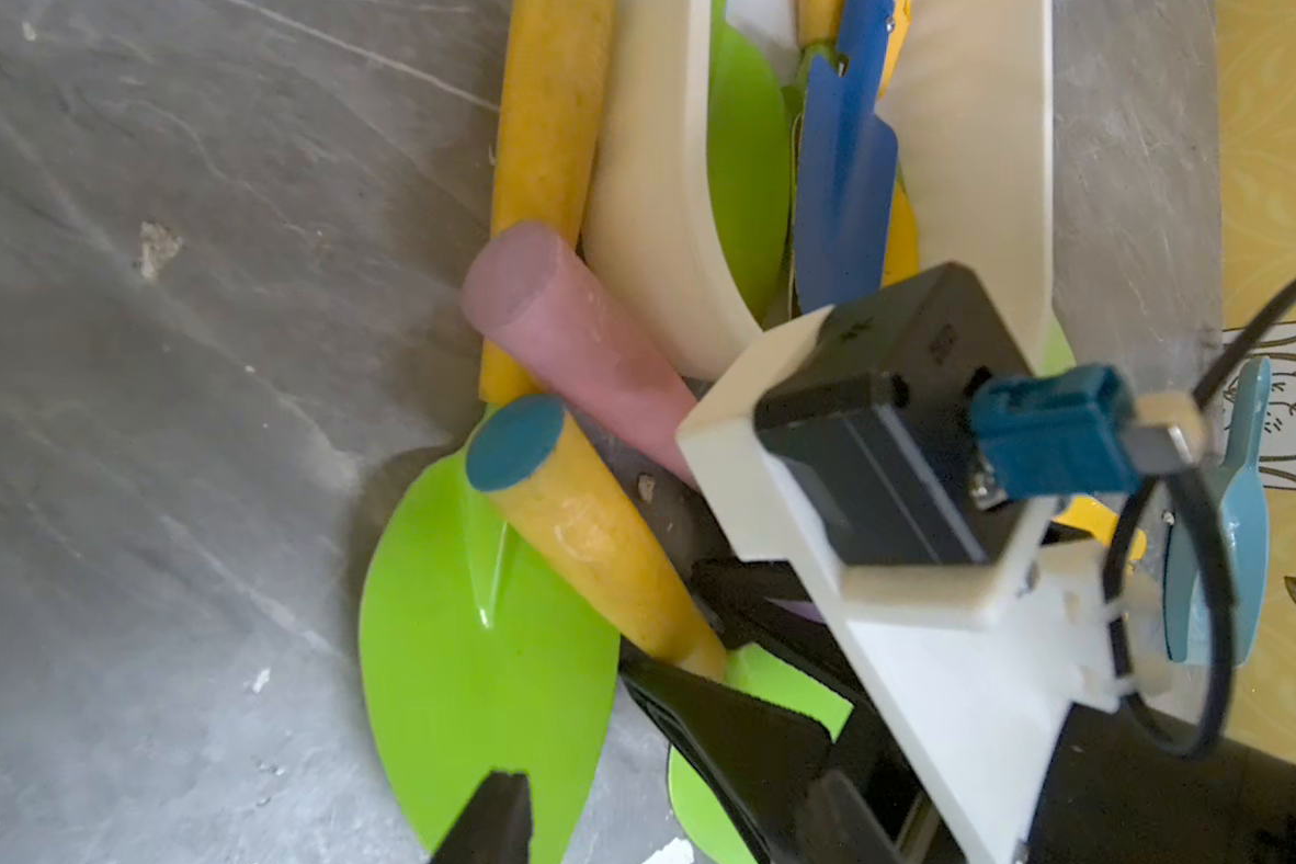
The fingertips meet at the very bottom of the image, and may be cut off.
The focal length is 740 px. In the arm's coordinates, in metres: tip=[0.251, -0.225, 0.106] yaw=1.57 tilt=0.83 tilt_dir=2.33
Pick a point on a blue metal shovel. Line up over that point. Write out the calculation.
Blue metal shovel: pixel (848, 143)
Spot straight below the gripper: (385, 653)
Offset right in the image ≈ 0.145 m
Offset up in the image ≈ 0.143 m
Image right, in the arm's axes = (cos(yaw), sin(yaw)) = (cos(1.57), sin(1.57)) = (0.001, 1.000)
Image up, in the arm's axes = (-sin(yaw), cos(yaw)) = (-1.000, 0.001)
Move = offset right * image right + offset up * image up = 0.145 * (0.001, 1.000) + 0.143 * (-1.000, 0.001) = (-0.143, 0.145) m
Goal = tip + move = (0.251, -0.225) + (-0.143, 0.145) = (0.108, -0.080) m
Distance to move = sqrt((-0.143)^2 + 0.145^2) = 0.204 m
Lined up before the move (within 0.02 m)? 0.204 >= 0.02, so no
